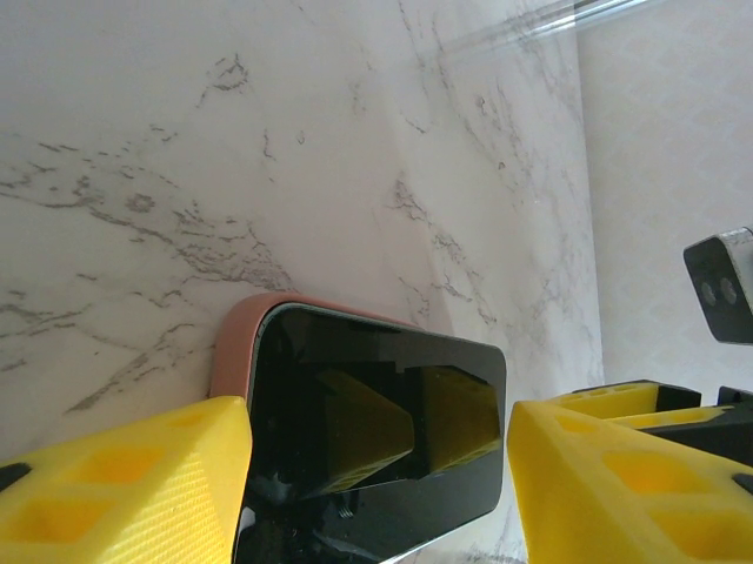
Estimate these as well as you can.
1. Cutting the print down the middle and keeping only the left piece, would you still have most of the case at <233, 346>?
Yes.
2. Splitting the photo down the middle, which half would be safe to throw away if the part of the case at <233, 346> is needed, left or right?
Right.
